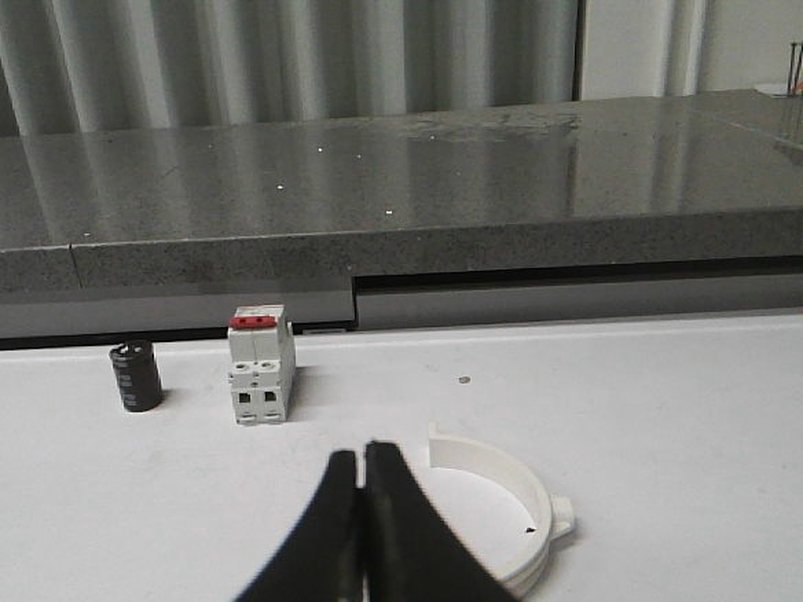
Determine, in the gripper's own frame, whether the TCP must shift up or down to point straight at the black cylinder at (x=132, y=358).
down
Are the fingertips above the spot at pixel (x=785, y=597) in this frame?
Yes
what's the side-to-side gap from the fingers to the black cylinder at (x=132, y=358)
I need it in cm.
left: 17
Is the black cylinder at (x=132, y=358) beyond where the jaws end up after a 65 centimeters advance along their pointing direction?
No
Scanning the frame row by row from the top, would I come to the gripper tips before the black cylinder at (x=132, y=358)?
No
